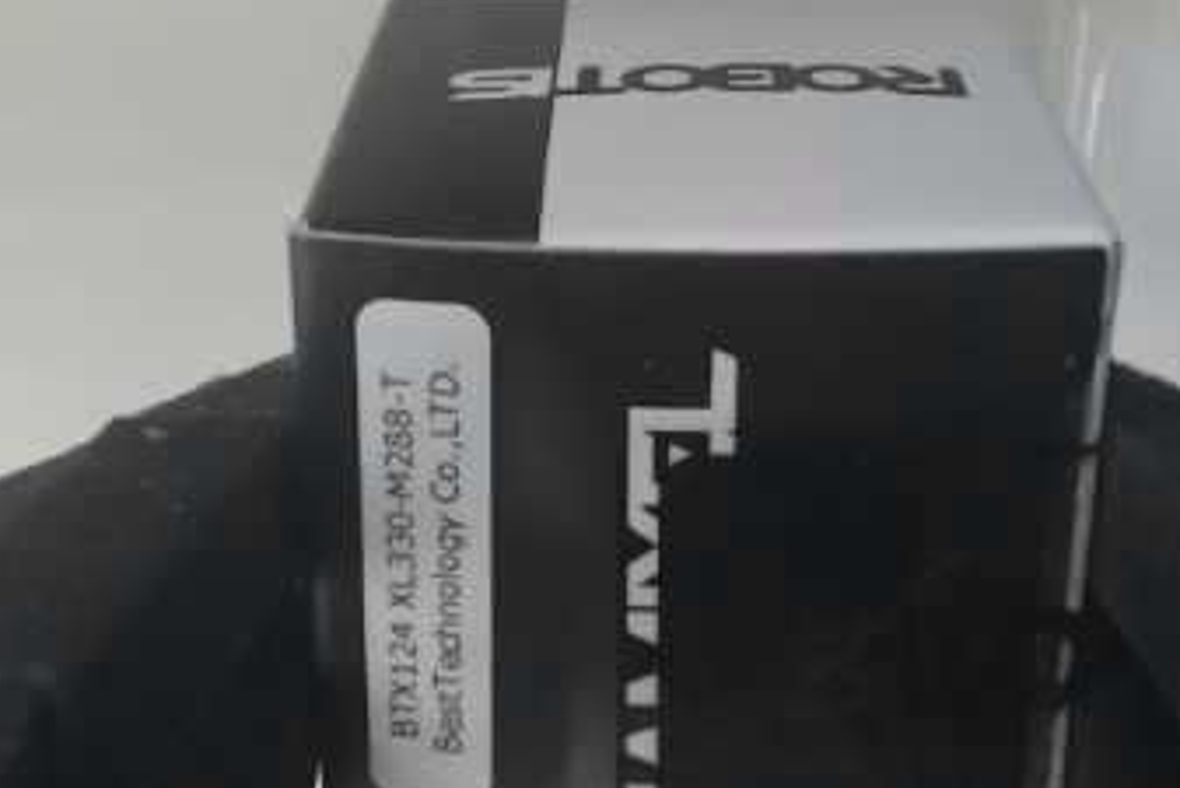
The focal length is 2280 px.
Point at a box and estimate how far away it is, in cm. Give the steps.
Pixel: (705, 299)
Edges: (316, 523), (1083, 523)
Size in pixels = 1083 - 316 = 767 px
Real size: about 4.5 cm
Depth = focal length * real size / size in pixels = 2280 * 4.5 / 767 = 13.4 cm
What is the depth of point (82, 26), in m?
0.219
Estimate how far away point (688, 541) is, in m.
0.136
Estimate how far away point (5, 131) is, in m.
0.223
